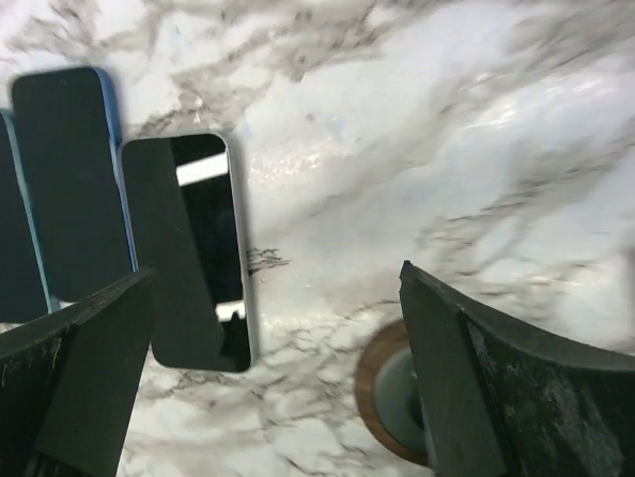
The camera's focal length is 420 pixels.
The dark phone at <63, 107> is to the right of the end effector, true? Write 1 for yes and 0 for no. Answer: 0
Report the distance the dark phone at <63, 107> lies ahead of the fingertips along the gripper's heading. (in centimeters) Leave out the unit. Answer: 13.2
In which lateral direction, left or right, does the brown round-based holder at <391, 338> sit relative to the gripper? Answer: right
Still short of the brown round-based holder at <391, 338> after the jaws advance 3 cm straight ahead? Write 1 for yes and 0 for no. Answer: 0
